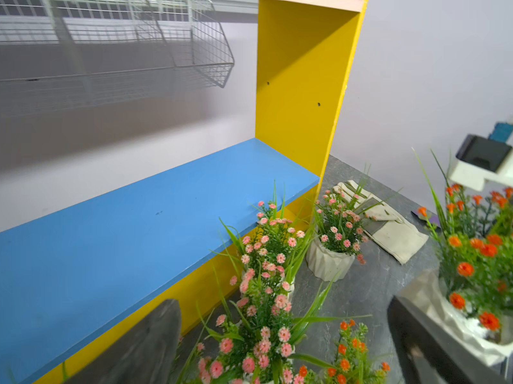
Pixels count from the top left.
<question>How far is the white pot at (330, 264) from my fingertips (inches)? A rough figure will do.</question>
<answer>13</answer>
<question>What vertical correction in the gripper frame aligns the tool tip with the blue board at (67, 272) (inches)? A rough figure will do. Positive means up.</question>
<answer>-4</answer>
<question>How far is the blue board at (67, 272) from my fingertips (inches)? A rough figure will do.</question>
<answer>12</answer>
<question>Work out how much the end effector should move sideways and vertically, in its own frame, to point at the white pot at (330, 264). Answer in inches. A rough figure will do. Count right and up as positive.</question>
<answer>4, -8</answer>
